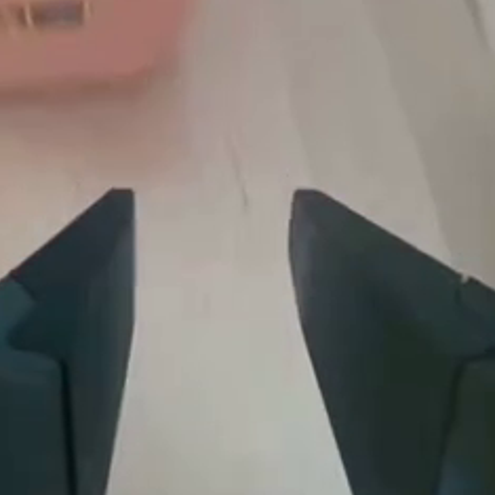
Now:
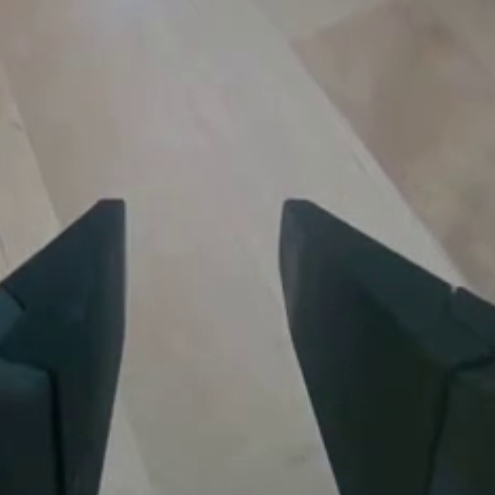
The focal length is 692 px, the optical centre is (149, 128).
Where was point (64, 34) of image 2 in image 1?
[167, 467]
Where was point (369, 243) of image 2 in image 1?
on the gripper
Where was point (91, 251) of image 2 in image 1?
on the gripper
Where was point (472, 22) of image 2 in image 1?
out of view
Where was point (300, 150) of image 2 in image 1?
out of view
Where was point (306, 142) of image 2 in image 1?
out of view
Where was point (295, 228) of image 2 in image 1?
on the gripper
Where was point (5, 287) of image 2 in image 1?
on the gripper
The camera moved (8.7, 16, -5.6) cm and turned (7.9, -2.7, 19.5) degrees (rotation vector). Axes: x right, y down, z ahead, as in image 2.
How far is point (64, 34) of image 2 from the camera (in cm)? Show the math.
Match in image 1: (167, 467)
Lens distortion: small
Without the rotation = (167, 467) rotated by (-7.9, 2.7, -19.5) degrees = (341, 561)
Parallax in y = 561 - 34 = 527 px
Pixels from centre = 561 - 128 = 433 px
Depth = (focal length * move down - pixels from centre * move ahead) / parallax = (692 * 16 - 433 * (-5.6)) / 527 = (11072 - (-2424.8)) / 527 = 13496.8 / 527 = 25.6 cm
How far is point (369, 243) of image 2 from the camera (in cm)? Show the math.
Match in image 1: it moves with the camera, so can't triangulate
Depth by eye ≈ 8.8 cm
